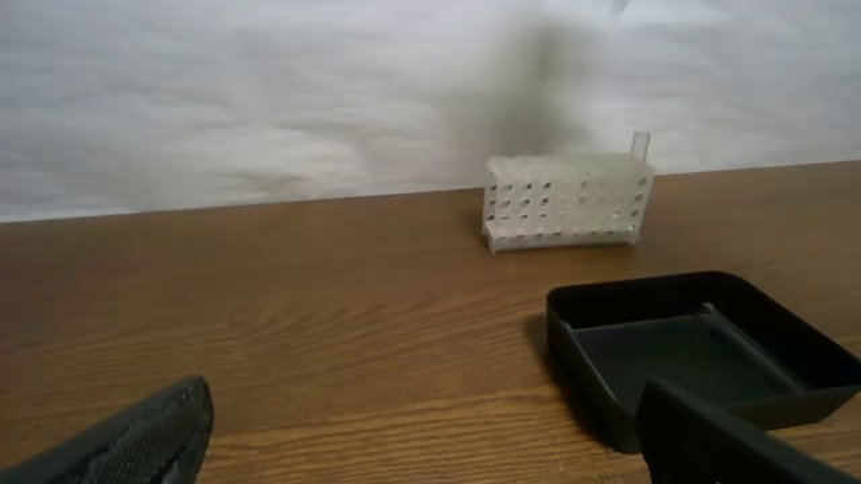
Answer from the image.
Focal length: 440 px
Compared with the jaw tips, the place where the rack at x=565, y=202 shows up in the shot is higher.
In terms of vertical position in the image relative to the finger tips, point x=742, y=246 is further up.
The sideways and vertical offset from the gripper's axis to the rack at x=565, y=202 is 149 mm to the right and 100 mm down.
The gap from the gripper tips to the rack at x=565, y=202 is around 427 mm.
